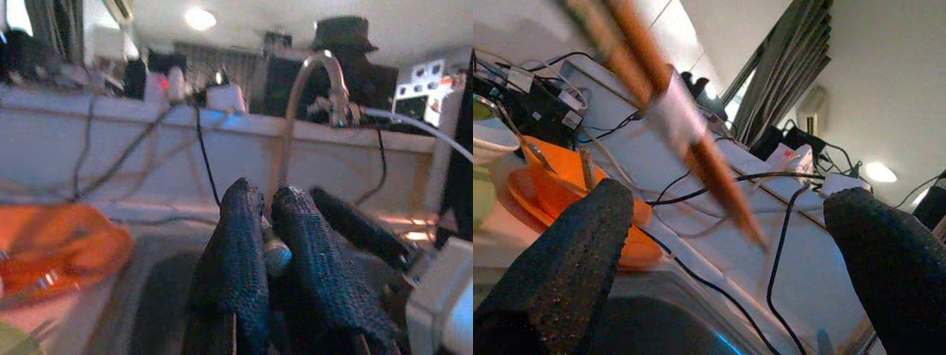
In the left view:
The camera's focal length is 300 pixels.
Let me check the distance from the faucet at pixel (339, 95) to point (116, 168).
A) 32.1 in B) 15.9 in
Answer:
B)
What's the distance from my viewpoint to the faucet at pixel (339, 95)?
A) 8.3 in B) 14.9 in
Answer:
B)
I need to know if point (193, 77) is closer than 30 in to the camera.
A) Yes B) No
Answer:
A)
